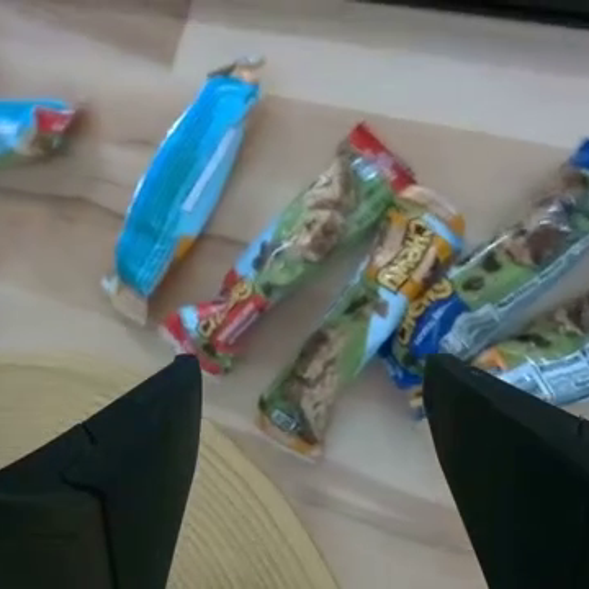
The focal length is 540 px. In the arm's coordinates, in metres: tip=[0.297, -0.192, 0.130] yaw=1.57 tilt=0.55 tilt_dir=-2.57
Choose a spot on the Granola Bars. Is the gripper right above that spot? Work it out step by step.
Granola Bars: pixel (368, 303)
Going straight down, the gripper lands at: (391, 362)
Offset right in the image ~ -0.008 m
Offset up in the image ~ 0.024 m
Image right, in the arm's axes = (cos(yaw), sin(yaw)) = (cos(1.57), sin(1.57)) = (0.001, 1.000)
Image up, in the arm's axes = (-sin(yaw), cos(yaw)) = (-1.000, 0.001)
Move = offset right * image right + offset up * image up = -0.008 * (0.001, 1.000) + 0.024 * (-1.000, 0.001) = (-0.024, -0.008) m
Target = tip + move = (0.297, -0.192) + (-0.024, -0.008) = (0.273, -0.200) m
Length of the move = sqrt((-0.024)**2 + (-0.008)**2) = 0.025 m
Lined up (within 0.02 m)? 0.025 >= 0.02, so no
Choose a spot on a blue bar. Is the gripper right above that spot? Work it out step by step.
Blue bar: pixel (179, 172)
Going straight down, the gripper lands at: (391, 362)
Offset right in the image ~ -0.093 m
Offset up in the image ~ 0.086 m
Image right, in the arm's axes = (cos(yaw), sin(yaw)) = (cos(1.57), sin(1.57)) = (0.001, 1.000)
Image up, in the arm's axes = (-sin(yaw), cos(yaw)) = (-1.000, 0.001)
Move = offset right * image right + offset up * image up = -0.093 * (0.001, 1.000) + 0.086 * (-1.000, 0.001) = (-0.086, -0.093) m
Target = tip + move = (0.297, -0.192) + (-0.086, -0.093) = (0.211, -0.285) m
Length of the move = sqrt((-0.086)**2 + (-0.093)**2) = 0.127 m
Lined up (within 0.02 m)? 0.127 >= 0.02, so no
